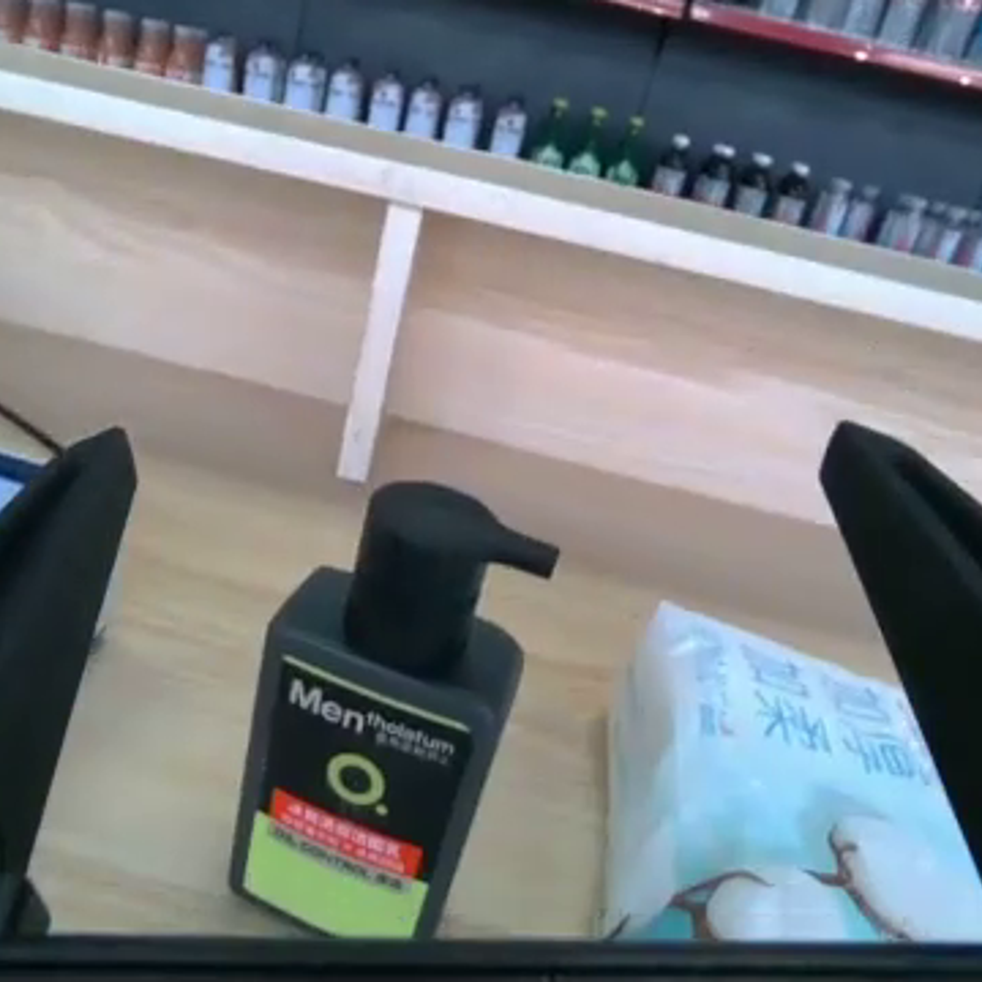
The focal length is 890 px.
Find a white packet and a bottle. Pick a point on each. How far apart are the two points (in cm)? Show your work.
White packet: at (784, 833), depth ≈ 23.4 cm
Bottle: at (388, 669), depth ≈ 20.2 cm
Difference across the image ≈ 11.4 cm
Depth difference = 23.4 - 20.2 = 3.2 cm
Total distance = sqrt(difference across the image^2 + depth difference^2) = sqrt(11.4^2 + 3.2^2) = 11.8 cm
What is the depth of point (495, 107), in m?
1.934
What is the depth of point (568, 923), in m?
0.283
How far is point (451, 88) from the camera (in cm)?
193.5
